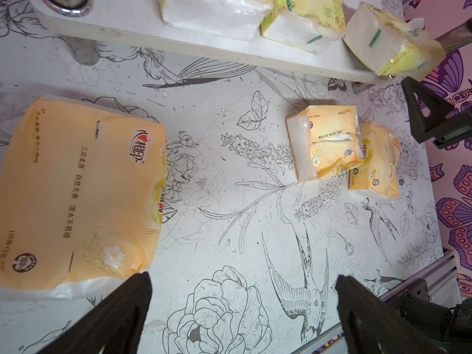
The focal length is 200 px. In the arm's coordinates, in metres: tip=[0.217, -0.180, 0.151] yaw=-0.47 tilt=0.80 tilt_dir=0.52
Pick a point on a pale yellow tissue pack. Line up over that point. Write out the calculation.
Pale yellow tissue pack: pixel (71, 220)
Spot straight below the gripper: (180, 244)
Gap right in the picture: about -0.086 m
Gap up in the picture: about 0.028 m
Picture right, in the arm's axes = (cos(yaw), sin(yaw)) = (cos(-0.47), sin(-0.47)) = (0.892, -0.453)
Picture up, in the arm's axes = (-sin(yaw), cos(yaw)) = (0.453, 0.892)
Move = gap right * picture right + gap up * picture up = -0.086 * (0.892, -0.453) + 0.028 * (0.453, 0.892) = (-0.064, 0.064) m
New position = tip + move = (0.217, -0.180) + (-0.064, 0.064) = (0.153, -0.116) m
Distance to move = sqrt((-0.064)^2 + 0.064^2) = 0.091 m
Lined up already (within 0.02 m)? 0.091 >= 0.02, so no
